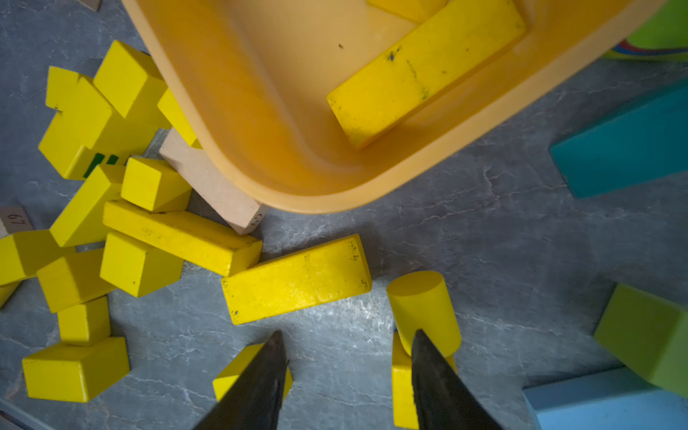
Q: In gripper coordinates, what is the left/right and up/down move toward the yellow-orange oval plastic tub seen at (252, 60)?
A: 0.058 metres to the left, 0.098 metres up.
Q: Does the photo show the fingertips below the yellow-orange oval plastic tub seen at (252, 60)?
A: Yes.
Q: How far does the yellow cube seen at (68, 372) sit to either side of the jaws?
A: 0.189 metres to the left.
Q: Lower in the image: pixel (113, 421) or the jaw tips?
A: Pixel (113, 421).
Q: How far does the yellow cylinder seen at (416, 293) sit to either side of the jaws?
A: 0.032 metres to the right.
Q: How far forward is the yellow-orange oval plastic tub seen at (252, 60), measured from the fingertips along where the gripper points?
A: 0.104 metres.
